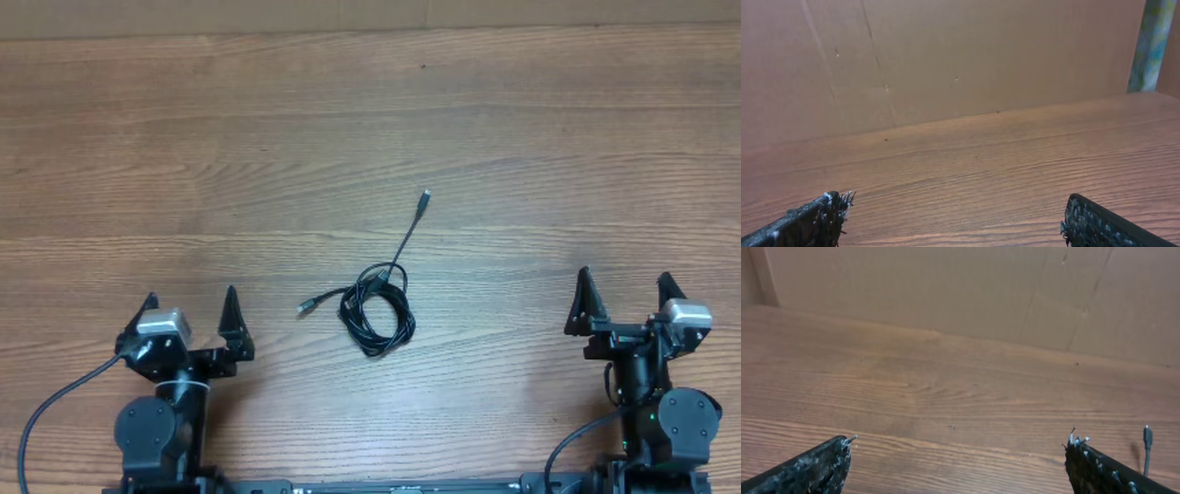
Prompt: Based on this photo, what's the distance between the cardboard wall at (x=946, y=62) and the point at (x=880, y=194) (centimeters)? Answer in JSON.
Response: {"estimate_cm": 35.3}

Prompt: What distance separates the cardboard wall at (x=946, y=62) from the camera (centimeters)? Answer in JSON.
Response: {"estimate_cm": 57.4}

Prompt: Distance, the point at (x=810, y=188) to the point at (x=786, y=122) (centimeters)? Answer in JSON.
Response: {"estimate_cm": 31.2}

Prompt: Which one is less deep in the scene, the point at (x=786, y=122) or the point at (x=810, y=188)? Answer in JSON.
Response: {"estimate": "point at (x=810, y=188)"}

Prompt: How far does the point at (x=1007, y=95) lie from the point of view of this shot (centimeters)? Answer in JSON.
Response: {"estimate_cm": 61.3}

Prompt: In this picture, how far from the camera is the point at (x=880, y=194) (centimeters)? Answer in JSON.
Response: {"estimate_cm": 38.9}

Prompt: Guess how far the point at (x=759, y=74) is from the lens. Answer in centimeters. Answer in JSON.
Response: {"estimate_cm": 58.0}

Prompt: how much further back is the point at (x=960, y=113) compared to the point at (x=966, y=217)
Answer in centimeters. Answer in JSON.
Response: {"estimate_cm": 31.7}

